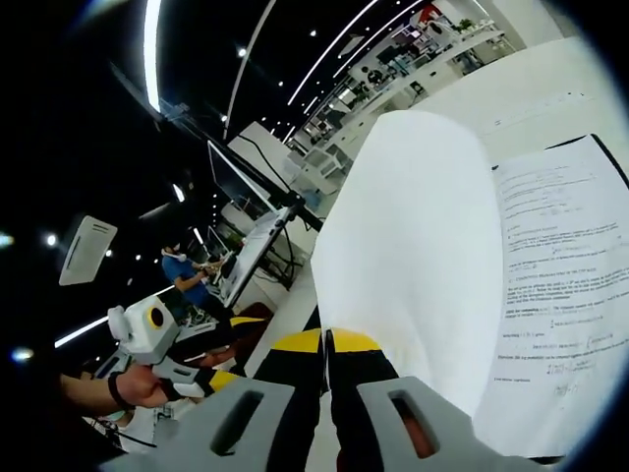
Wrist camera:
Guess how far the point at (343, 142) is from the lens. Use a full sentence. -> The camera sees the point at (343, 142) at a depth of 2608 mm.
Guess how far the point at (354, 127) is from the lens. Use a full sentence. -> The camera sees the point at (354, 127) at a depth of 2403 mm.
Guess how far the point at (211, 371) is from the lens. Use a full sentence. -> The camera sees the point at (211, 371) at a depth of 152 mm.
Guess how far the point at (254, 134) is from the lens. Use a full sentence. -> The camera sees the point at (254, 134) at a depth of 4229 mm.
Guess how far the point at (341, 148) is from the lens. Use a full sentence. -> The camera sees the point at (341, 148) at a depth of 2729 mm.
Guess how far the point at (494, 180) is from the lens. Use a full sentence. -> The camera sees the point at (494, 180) at a depth of 181 mm.
